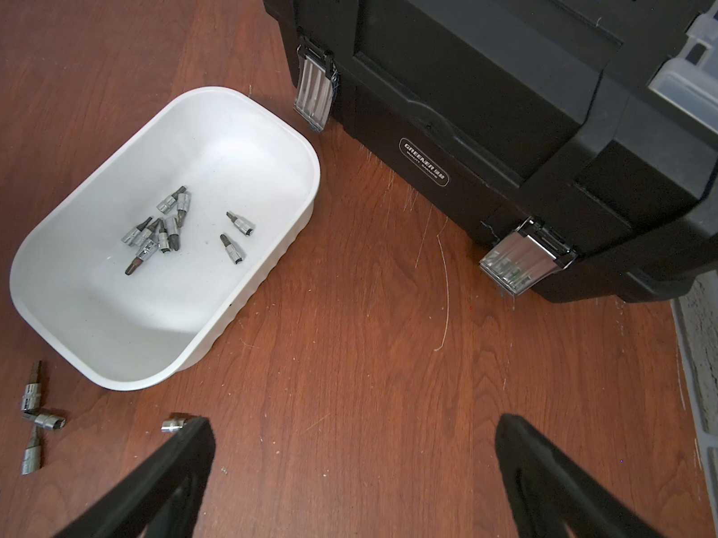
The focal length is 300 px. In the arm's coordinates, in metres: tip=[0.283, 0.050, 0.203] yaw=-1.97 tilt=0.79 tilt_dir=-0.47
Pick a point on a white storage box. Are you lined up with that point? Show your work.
White storage box: pixel (220, 139)
Spot straight below the gripper: (344, 394)
Error right in the image: about -0.146 m
Error up in the image: about 0.248 m
Image right, in the arm's axes = (cos(yaw), sin(yaw)) = (cos(-1.97), sin(-1.97)) = (-0.389, -0.921)
Image up, in the arm's axes = (-sin(yaw), cos(yaw)) = (0.921, -0.389)
Move = error right * image right + error up * image up = -0.146 * (-0.389, -0.921) + 0.248 * (0.921, -0.389) = (0.285, 0.038) m
New position = tip + move = (0.283, 0.050) + (0.285, 0.038) = (0.568, 0.088) m
Distance to move = sqrt(0.285^2 + 0.038^2) = 0.288 m
Lined up (within 0.02 m)? 0.288 >= 0.02, so no
